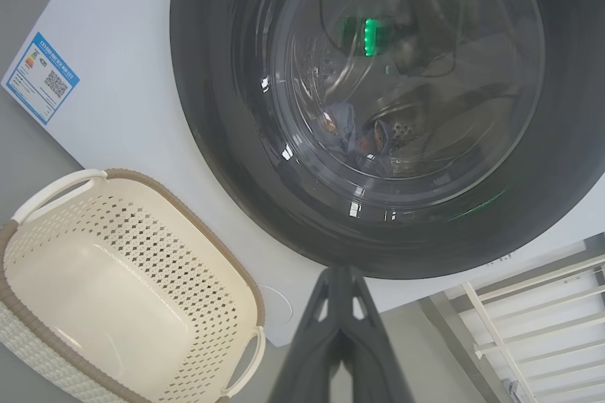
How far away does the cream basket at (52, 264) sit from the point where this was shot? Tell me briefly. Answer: Estimated at 42.7cm.
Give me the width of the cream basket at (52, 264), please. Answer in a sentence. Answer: I'd say 29.8cm.
